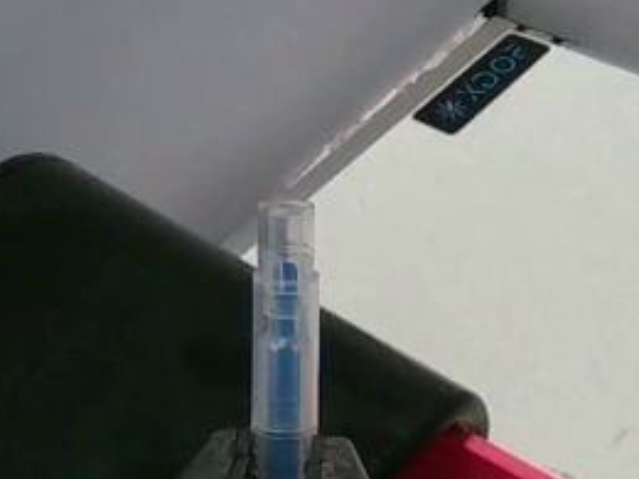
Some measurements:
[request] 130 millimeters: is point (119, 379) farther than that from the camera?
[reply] Yes.
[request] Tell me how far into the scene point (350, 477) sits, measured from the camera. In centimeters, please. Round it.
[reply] 12 centimeters.
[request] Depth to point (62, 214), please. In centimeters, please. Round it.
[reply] 33 centimeters.
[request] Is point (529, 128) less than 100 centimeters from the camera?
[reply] Yes.
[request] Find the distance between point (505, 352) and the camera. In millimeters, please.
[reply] 488 millimeters.
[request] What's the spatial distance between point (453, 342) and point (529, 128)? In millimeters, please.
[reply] 175 millimeters.
